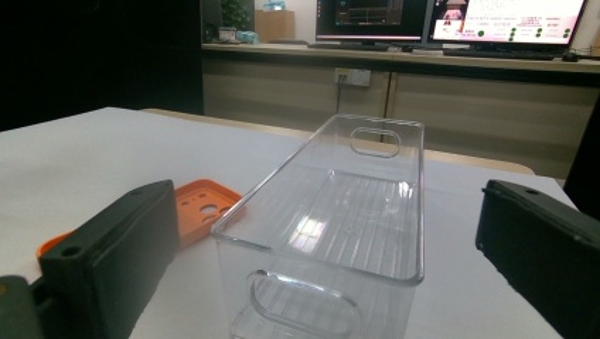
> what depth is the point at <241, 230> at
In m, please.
0.182 meters
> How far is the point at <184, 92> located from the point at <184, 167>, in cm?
120.0 centimeters
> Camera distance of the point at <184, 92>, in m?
1.463 meters
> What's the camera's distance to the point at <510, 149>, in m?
1.403 meters
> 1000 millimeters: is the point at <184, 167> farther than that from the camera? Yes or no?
no
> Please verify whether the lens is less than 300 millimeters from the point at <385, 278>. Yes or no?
yes
